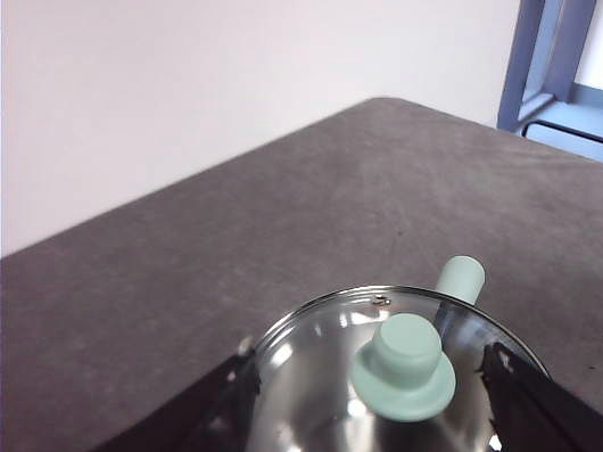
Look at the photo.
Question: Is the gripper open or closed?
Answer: The gripper is open.

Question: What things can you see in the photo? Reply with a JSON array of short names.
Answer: ["shiny metal lid or pot", "mint green knob", "mint green handle", "dark grey surface", "white background", "blue frame", "dark gripper fingers"]

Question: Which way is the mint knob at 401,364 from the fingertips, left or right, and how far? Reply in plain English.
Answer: 12 mm right.

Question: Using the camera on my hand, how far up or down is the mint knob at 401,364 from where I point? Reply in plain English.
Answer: I'd say 59 mm down.

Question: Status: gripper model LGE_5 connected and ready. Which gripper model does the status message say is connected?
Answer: The connected gripper model is LGE_5.

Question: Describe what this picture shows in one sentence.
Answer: Two dark gripper fingers are in front of a shiny metal lid or pot with a mint green knob and handle, on a dark grey surface with a pale background behind it.

